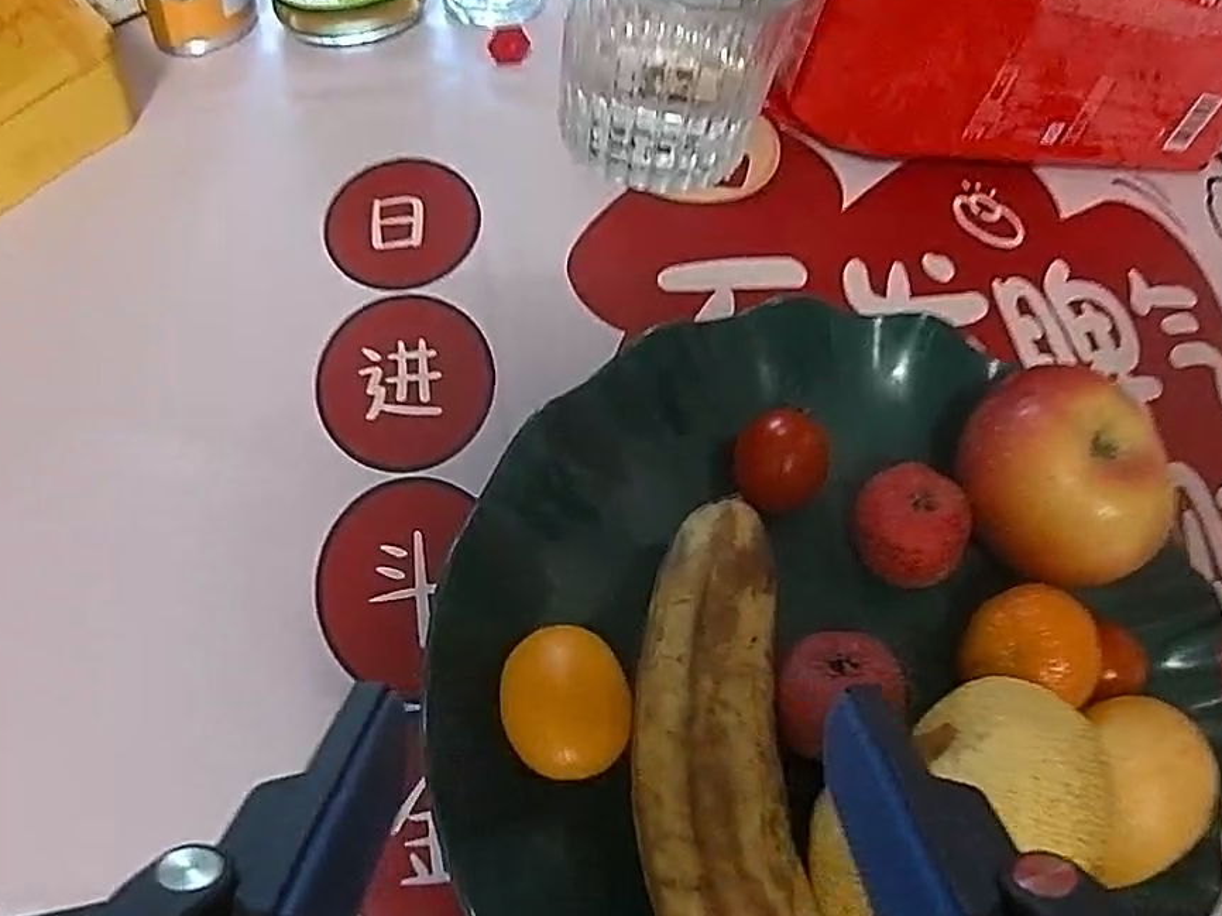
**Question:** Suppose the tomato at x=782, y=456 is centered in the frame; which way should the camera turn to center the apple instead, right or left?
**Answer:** right

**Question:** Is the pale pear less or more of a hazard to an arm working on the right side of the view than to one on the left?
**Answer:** more

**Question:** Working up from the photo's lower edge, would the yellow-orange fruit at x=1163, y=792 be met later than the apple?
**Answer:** no

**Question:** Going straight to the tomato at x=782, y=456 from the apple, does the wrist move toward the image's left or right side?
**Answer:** left

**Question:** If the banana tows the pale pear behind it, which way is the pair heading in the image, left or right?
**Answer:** left

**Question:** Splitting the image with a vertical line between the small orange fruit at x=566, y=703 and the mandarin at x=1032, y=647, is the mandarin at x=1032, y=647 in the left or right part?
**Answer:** right

